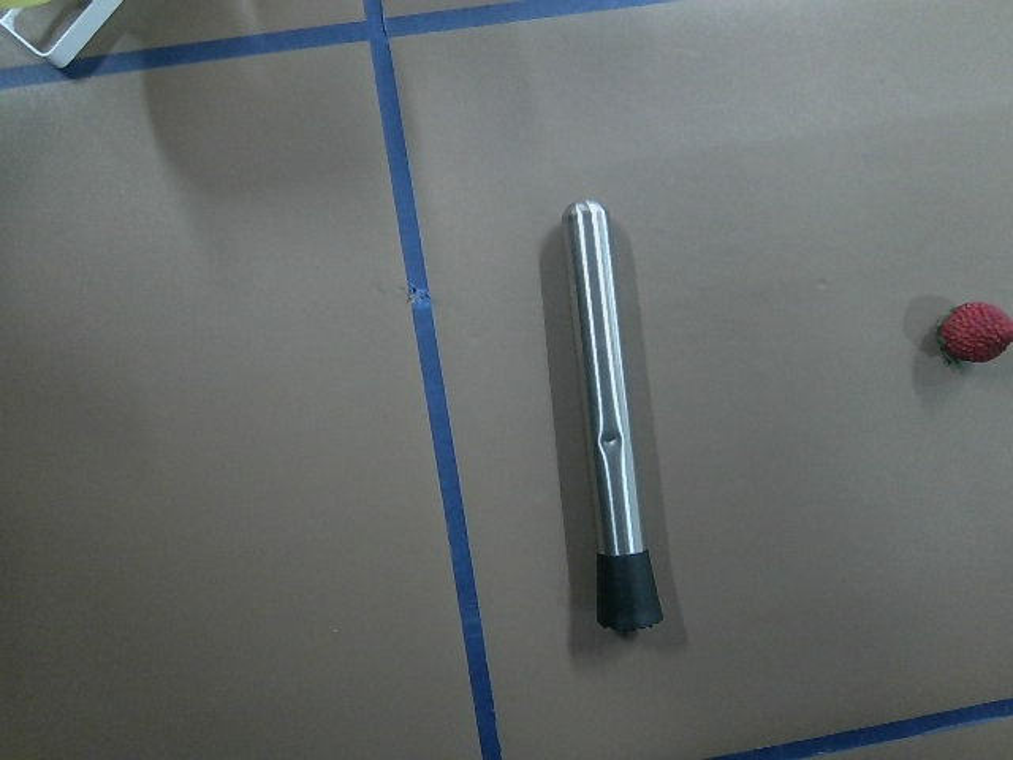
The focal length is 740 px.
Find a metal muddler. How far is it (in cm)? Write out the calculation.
Position in the image: (627, 594)
Edges: (572, 205), (631, 628)
Apparent size = √((631 − 572)² + (628 − 205)²) = 427 px
Physical size ≈ 20.5 cm
Distance from the camera = focal length × physical size ÷ apparent size = 740 × 20.5 ÷ 427 = 35.5 cm
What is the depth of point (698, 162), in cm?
37.7
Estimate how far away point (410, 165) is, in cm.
36.7
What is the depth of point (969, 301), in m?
0.39
